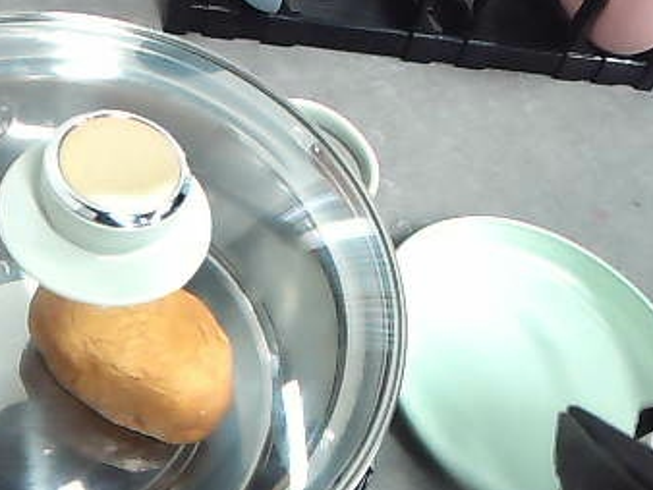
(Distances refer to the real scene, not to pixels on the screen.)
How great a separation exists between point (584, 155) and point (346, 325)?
375mm

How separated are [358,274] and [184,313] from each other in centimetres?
7.4

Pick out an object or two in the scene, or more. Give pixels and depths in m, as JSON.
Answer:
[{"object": "orange-brown potato", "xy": [128, 365], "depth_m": 0.341}]

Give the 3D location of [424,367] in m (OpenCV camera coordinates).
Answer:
(0.056, 0.071, 0.514)

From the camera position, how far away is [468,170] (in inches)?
24.49

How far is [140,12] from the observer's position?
597 mm

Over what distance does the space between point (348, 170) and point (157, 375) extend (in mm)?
122

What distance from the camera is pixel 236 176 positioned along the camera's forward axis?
40.3 centimetres

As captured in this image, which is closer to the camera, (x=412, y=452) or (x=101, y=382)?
(x=101, y=382)

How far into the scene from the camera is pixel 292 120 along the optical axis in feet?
1.273

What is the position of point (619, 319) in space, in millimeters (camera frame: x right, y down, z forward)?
(189, 48, 585)

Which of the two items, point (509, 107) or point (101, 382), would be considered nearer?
point (101, 382)

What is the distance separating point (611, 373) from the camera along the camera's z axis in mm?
560

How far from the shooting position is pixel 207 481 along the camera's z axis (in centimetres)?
39.5

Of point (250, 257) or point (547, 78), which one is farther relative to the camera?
point (547, 78)

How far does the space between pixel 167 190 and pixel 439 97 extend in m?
0.415

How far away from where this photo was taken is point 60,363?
0.351m

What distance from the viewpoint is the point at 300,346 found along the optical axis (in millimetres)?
407
